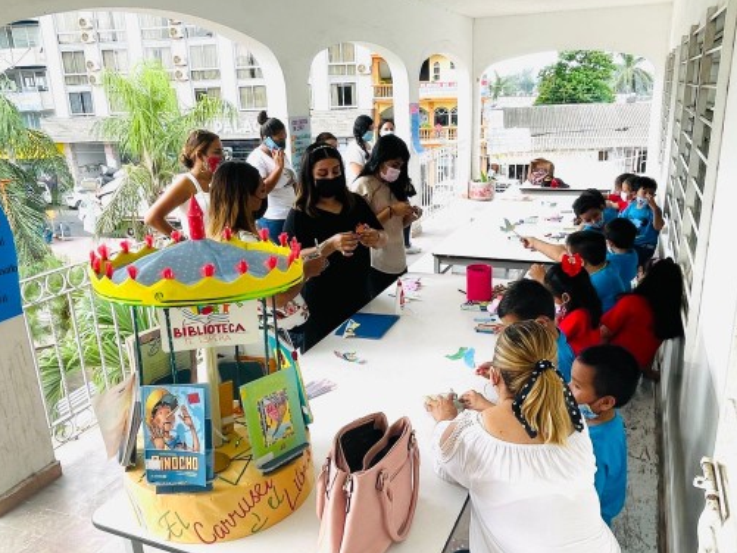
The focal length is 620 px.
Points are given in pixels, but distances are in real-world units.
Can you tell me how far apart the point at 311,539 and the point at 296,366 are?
411mm

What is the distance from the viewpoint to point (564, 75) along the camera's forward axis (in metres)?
31.5

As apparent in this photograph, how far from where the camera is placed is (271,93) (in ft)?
16.3

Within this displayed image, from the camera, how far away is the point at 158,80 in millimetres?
9765

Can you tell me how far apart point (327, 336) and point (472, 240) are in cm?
219

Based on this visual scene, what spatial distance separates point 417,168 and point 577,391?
270 inches

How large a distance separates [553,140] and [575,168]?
144 cm

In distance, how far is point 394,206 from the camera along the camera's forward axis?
137 inches

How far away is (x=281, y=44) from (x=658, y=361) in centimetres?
340

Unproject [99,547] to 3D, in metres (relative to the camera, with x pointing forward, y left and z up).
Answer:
(2.54, 1.10, -1.11)

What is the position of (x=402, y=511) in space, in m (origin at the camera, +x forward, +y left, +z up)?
(1.41, -0.08, -0.54)

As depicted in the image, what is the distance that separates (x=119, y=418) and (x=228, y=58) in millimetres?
26672

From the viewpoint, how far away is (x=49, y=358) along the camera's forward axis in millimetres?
6295

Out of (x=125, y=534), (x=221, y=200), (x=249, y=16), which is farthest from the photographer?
(x=249, y=16)

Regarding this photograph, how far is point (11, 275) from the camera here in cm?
278

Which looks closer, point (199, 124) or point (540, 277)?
point (540, 277)

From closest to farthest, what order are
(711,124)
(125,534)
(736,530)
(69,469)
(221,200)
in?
(736,530)
(125,534)
(221,200)
(711,124)
(69,469)

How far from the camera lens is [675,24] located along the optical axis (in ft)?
22.5

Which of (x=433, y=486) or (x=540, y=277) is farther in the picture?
(x=540, y=277)

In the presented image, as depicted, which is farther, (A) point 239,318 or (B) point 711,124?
(B) point 711,124

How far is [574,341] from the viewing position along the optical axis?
8.35 ft

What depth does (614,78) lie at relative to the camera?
32.4 metres

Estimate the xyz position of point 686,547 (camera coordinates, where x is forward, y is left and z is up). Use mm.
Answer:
(1818, -956, -816)
